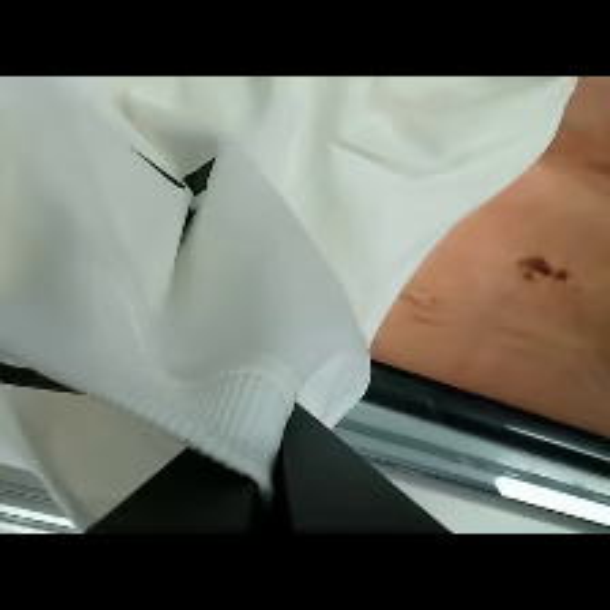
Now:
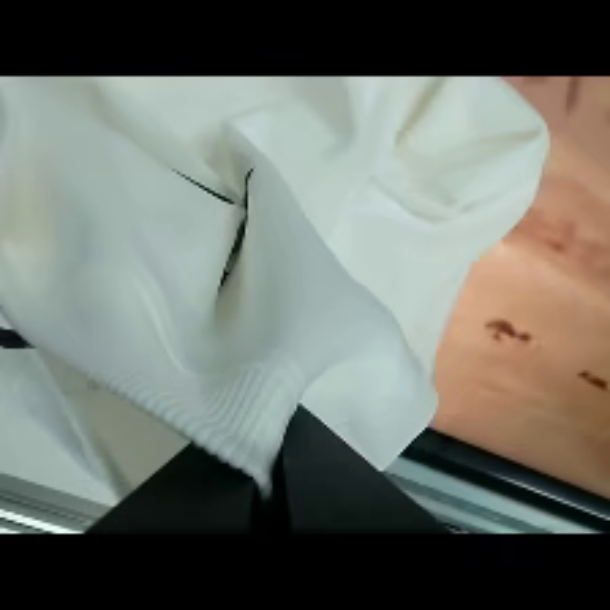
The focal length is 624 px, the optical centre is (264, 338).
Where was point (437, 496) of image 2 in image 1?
[467, 464]
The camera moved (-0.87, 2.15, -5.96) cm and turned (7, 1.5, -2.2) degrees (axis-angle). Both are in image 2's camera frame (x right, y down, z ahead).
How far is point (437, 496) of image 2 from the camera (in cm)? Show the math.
In image 1: (467, 464)
Lens distortion: small
Without the rotation = (467, 464) rotated by (-7, -1.5, 2.2) degrees = (449, 552)
Shift in y = 552 - 496 = 56 px
Pixels from centre = 552 - 338 = 214 px
Depth = (focal length × move down - pixels from centre × move ahead) / shift = (624 × 2.15 - 214 × (-5.96)) / 56 = (1341.6 - (-1275.44)) / 56 = 2617.04 / 56 = 46.7 cm
